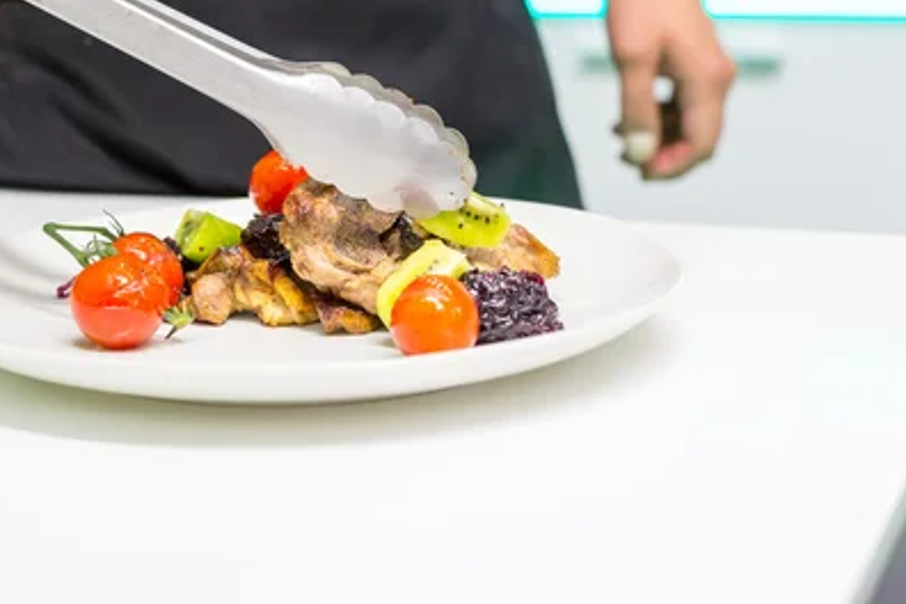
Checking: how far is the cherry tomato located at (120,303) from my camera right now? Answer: I'd estimate 104.2 cm.
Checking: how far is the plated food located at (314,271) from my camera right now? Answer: I'd estimate 106.8 cm.
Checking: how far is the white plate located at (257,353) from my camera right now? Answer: I'd estimate 105.1 cm.
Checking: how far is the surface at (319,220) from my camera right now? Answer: I'd estimate 108.0 cm.
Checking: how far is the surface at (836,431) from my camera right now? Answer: I'd estimate 97.4 cm.
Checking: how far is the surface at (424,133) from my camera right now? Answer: I'd estimate 107.9 cm.
